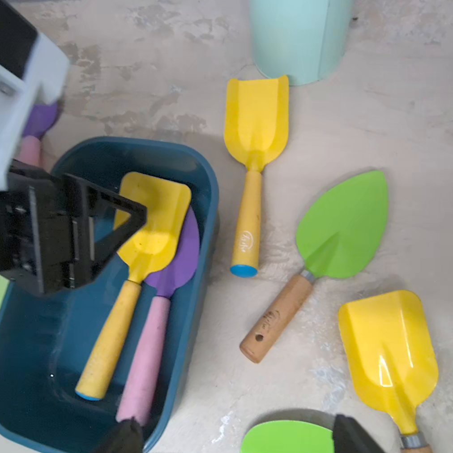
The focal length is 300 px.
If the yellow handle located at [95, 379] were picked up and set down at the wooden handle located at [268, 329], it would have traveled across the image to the right.
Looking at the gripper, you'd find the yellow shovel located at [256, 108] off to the right in this shot.
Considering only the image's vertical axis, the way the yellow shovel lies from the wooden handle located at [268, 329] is up.
